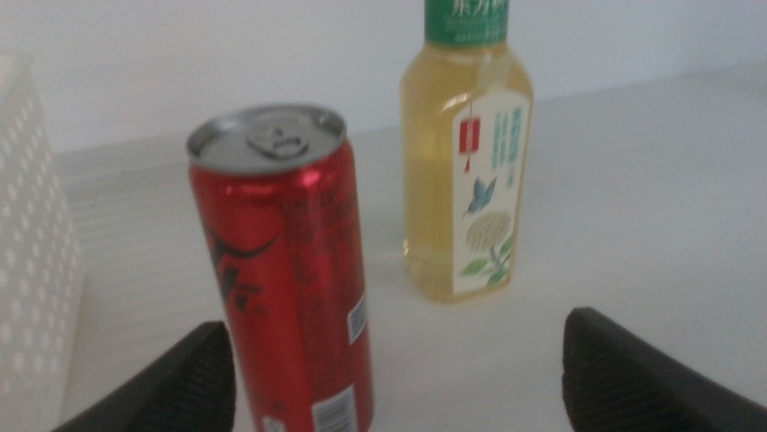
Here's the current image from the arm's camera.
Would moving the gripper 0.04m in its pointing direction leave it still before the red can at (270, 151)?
yes
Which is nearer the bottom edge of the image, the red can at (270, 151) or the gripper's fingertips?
the gripper's fingertips
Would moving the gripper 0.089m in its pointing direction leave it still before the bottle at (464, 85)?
yes
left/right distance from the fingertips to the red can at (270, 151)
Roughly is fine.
left by 4cm
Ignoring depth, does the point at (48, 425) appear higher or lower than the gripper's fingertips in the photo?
lower
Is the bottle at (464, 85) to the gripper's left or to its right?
right
